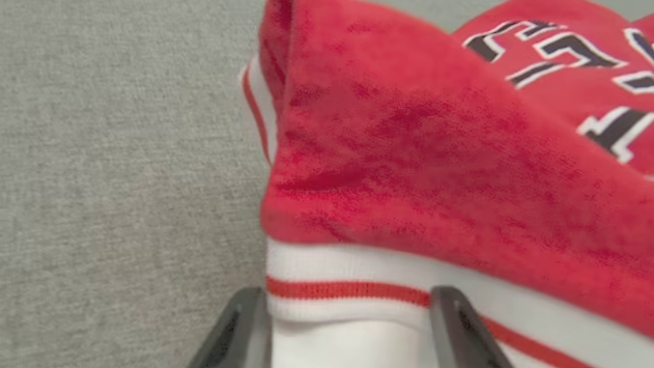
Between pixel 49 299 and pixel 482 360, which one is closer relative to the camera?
pixel 482 360

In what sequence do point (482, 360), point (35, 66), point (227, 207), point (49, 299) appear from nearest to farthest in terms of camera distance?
point (482, 360)
point (49, 299)
point (227, 207)
point (35, 66)

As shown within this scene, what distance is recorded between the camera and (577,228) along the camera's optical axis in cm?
9.4

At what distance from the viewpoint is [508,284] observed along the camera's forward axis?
10.0 cm

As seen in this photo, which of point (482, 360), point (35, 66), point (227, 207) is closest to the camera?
point (482, 360)

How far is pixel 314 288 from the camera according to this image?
10.7 centimetres

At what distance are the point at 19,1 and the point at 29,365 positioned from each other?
162mm

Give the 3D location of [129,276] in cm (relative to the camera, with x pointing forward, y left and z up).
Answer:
(12.3, 4.6, -2.2)

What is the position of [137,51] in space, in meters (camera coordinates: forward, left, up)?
(0.194, 0.068, 0.047)

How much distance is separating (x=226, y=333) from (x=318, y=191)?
32mm

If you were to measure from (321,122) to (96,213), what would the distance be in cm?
7.3

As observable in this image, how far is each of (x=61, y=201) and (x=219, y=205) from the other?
0.039 metres

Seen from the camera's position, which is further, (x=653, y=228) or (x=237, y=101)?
(x=237, y=101)

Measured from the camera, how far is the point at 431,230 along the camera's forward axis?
101 mm

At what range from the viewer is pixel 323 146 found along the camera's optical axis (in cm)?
9.8

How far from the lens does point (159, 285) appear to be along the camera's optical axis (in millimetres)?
123

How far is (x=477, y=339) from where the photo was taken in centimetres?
8.8

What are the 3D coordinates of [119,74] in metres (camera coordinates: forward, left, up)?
(0.181, 0.069, 0.036)

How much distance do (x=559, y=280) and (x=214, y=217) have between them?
0.088 metres

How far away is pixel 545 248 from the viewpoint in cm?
9.7

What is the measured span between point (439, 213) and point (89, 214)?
90mm

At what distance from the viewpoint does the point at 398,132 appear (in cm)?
9.4

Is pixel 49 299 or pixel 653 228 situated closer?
pixel 653 228
